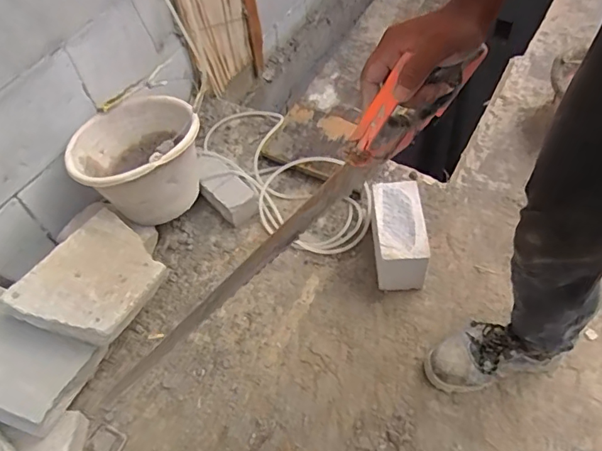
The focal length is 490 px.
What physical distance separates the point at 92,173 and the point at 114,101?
20.4cm

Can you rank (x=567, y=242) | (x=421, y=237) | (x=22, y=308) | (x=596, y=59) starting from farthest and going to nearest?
(x=421, y=237) > (x=22, y=308) > (x=567, y=242) > (x=596, y=59)

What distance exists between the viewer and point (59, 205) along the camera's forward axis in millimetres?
1209

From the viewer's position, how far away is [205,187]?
123.5 centimetres

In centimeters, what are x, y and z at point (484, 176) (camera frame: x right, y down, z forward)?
(49.7, -13.4, 132.8)

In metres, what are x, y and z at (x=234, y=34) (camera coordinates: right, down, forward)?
(-0.208, -0.602, 1.538)

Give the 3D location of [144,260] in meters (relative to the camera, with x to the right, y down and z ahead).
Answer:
(-0.337, 0.077, 1.055)

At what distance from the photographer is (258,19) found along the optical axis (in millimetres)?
1649

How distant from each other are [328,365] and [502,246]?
0.510 m

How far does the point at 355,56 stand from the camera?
5.048 ft

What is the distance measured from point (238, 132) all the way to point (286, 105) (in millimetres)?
719

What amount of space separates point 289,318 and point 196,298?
0.738 feet

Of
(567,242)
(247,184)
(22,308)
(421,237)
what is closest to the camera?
(567,242)

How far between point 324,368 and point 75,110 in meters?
0.815

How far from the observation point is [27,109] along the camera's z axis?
3.342ft

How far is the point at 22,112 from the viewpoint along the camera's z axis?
1012 millimetres

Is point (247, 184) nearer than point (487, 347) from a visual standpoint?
No

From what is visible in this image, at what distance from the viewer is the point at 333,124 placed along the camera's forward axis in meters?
1.392

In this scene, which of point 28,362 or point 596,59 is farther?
point 28,362

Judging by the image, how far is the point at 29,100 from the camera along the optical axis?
1.016 metres

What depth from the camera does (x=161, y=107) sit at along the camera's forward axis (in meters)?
1.225

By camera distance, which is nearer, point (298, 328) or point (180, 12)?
point (298, 328)

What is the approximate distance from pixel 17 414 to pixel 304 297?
0.603 meters
